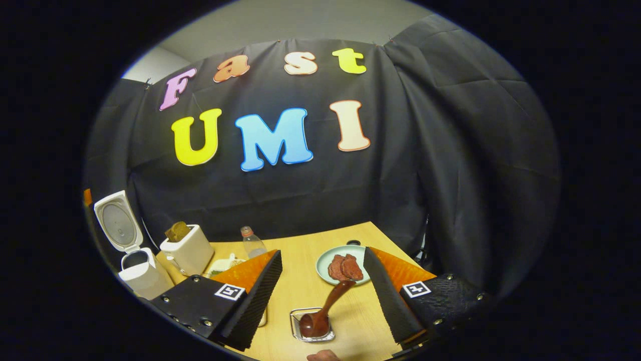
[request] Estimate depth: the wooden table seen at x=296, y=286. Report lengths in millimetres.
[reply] 372 mm
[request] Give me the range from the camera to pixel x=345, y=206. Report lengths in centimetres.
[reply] 79.6 cm
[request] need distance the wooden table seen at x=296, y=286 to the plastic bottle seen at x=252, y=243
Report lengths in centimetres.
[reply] 19.3 cm
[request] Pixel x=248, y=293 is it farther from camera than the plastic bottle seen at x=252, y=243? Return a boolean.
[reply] False
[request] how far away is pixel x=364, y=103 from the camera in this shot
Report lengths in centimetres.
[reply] 75.5 cm
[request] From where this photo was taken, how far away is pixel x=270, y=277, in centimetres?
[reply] 10.1 cm
